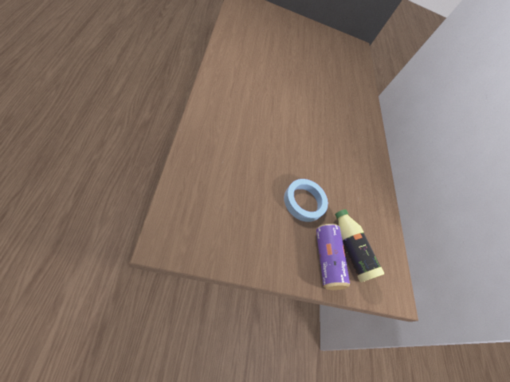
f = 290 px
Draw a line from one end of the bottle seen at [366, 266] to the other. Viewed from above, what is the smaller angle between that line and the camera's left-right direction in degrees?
roughly 71 degrees
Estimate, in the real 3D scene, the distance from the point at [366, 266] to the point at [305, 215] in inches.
roughly 6.6 inches
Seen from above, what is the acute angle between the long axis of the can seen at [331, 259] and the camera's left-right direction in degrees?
roughly 89 degrees
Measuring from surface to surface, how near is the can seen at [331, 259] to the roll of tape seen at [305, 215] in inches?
roughly 0.9 inches
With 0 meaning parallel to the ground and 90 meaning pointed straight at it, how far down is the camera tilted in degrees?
roughly 55 degrees
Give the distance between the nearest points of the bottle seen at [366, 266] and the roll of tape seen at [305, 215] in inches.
roughly 0.9 inches
